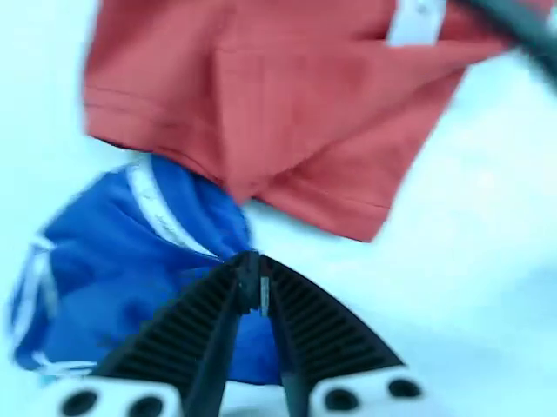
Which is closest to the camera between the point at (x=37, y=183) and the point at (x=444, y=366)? That would be the point at (x=37, y=183).
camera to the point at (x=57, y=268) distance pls Depth: 192 millimeters.
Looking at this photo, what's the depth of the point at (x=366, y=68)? The depth is 158 millimeters.
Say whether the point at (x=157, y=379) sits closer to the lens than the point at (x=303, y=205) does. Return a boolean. True
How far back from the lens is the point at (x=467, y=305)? About 226 millimeters.
